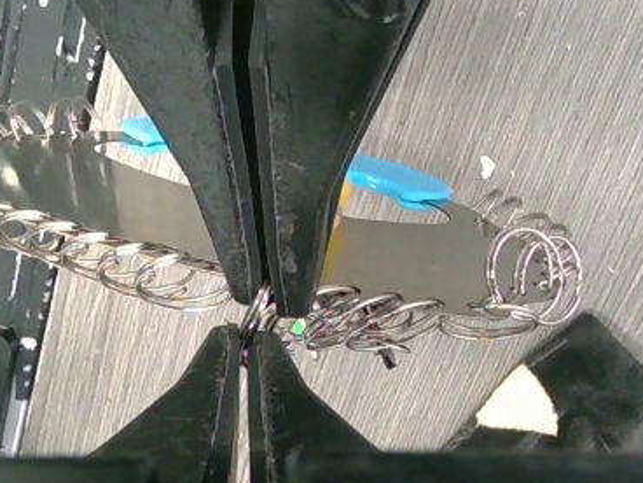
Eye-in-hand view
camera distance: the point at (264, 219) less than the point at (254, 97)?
No
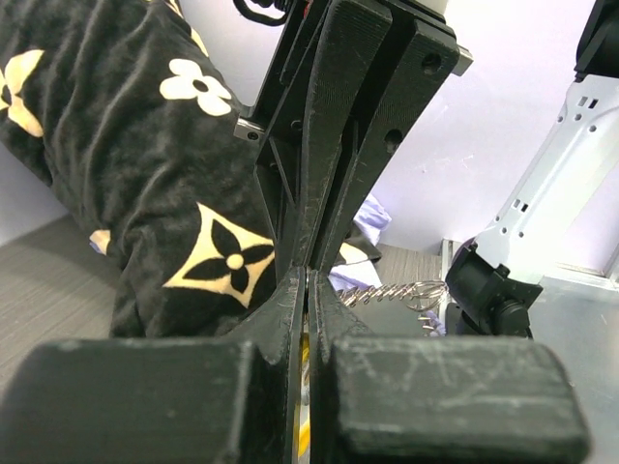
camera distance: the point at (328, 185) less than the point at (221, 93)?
Yes
